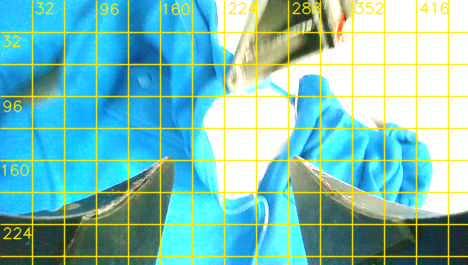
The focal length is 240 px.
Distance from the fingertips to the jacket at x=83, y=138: 165 mm.
